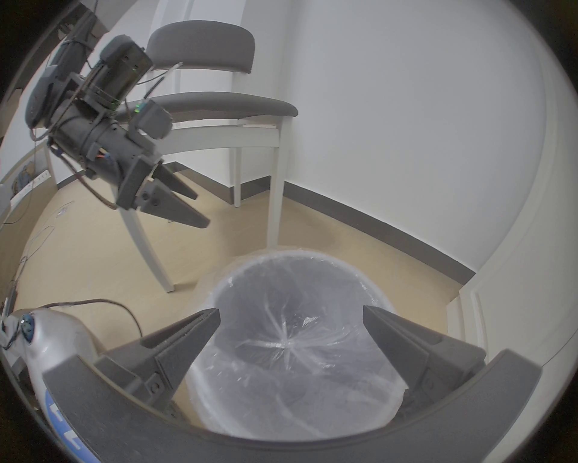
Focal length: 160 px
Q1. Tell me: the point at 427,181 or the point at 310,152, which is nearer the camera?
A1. the point at 427,181

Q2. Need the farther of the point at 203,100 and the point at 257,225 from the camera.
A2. the point at 257,225

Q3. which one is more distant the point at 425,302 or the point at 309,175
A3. the point at 309,175

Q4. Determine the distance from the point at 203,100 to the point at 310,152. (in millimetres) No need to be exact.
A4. 609 millimetres

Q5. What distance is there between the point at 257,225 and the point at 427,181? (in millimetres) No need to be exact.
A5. 723 millimetres

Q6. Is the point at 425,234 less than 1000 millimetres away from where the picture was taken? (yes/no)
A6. yes

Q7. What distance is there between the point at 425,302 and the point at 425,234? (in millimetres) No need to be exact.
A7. 290 millimetres

